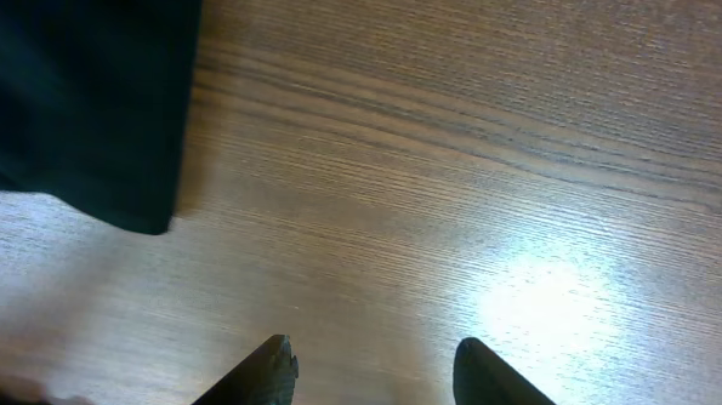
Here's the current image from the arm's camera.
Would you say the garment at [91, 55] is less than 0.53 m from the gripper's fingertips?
Yes
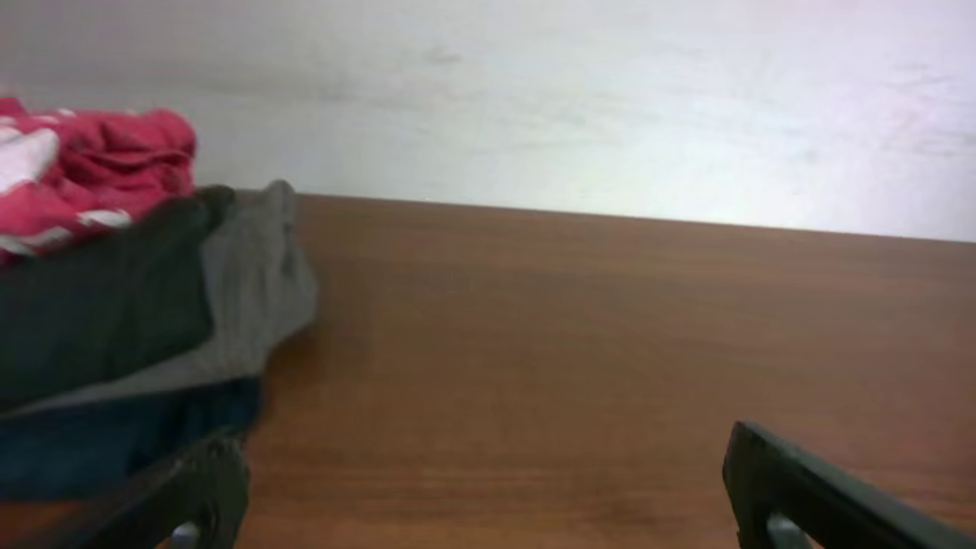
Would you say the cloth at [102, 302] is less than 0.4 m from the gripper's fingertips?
Yes
